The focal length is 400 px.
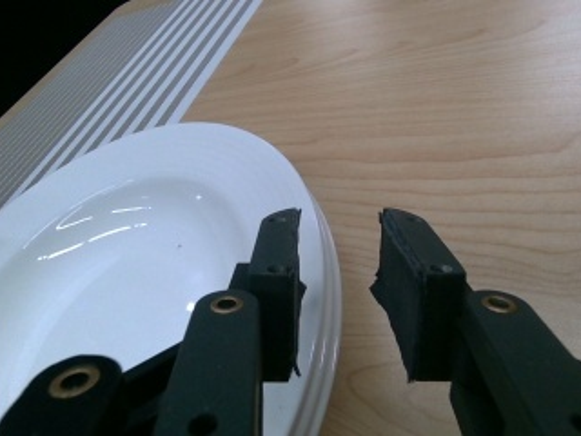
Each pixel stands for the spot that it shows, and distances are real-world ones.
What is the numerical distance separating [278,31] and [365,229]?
244 mm

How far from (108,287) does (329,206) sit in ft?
0.39

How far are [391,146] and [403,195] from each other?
36 mm

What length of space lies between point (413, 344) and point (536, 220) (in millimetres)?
112

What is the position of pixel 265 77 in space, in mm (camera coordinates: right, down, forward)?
(-19, -110, 310)

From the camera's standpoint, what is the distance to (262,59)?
1.089 feet

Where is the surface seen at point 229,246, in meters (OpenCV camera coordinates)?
(-0.026, 0.012, 0.173)

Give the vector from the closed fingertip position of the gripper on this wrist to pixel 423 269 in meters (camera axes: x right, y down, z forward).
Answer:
(0.011, 0.003, -0.039)

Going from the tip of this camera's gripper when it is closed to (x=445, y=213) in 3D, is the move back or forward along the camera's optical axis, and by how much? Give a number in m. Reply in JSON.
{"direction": "forward", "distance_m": 0.062}

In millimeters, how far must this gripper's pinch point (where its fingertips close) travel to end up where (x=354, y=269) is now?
67

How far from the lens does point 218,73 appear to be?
0.35 m

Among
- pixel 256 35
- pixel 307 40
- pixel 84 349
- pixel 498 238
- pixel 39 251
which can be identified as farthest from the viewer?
pixel 256 35

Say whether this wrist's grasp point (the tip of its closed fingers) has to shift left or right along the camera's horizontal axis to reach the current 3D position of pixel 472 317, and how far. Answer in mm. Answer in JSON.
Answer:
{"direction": "right", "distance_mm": 18}

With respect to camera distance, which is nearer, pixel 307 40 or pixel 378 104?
pixel 378 104

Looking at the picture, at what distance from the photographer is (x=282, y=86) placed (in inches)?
11.55

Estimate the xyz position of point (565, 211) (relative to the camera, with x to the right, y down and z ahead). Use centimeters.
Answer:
(11.0, -0.3, 15.2)

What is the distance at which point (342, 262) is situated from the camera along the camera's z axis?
0.18 m

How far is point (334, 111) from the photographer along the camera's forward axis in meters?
0.25

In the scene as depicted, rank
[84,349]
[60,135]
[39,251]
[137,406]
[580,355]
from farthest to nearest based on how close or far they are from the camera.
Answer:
[60,135]
[39,251]
[84,349]
[580,355]
[137,406]

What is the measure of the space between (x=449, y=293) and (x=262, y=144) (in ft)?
0.37

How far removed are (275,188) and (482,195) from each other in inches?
3.70

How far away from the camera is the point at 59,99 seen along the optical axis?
1.533 feet

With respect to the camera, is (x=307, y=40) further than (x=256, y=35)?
No

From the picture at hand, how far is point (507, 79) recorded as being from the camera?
20.8 cm

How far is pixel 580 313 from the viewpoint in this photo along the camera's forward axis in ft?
0.42

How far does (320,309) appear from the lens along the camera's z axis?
90 mm

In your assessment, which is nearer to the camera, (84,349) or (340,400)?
(340,400)
